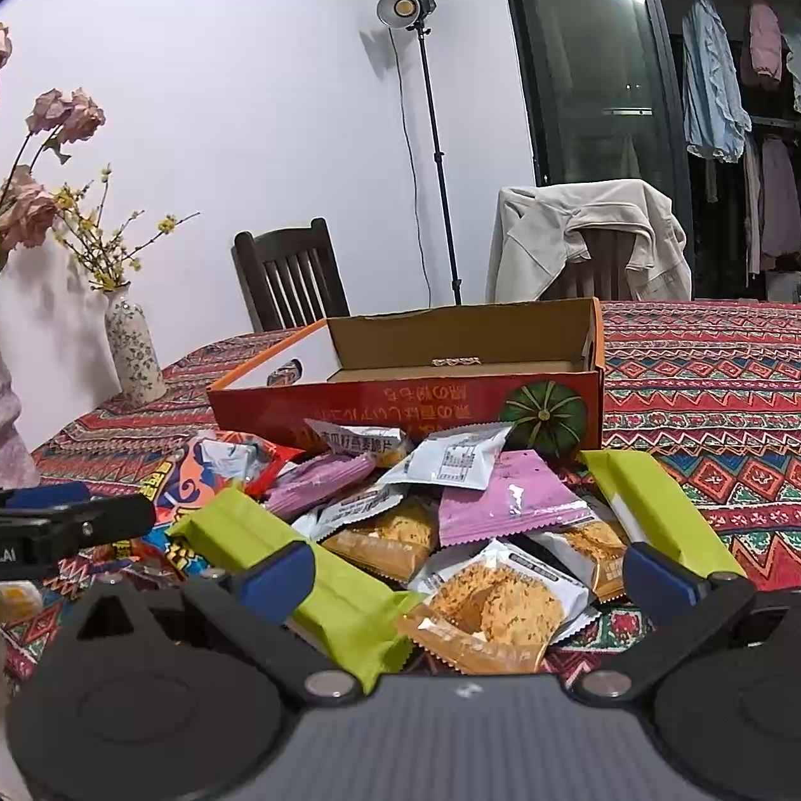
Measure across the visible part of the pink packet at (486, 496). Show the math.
Real size ≈ 6.5 cm
Opposite edges: (440, 505), (562, 483)
Apparent size = √((562 − 440)² + (505 − 483)²) = 124 px
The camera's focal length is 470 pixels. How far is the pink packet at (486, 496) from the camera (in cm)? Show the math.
Distance from the camera = focal length × real size / apparent size = 470 × 6.5 / 124 = 24.6 cm
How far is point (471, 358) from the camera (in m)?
0.53
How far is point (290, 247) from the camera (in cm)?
111.4
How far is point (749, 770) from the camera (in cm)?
3.5
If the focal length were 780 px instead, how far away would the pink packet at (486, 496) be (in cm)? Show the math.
Distance from the camera = focal length × real size / apparent size = 780 × 6.5 / 124 = 40.9 cm
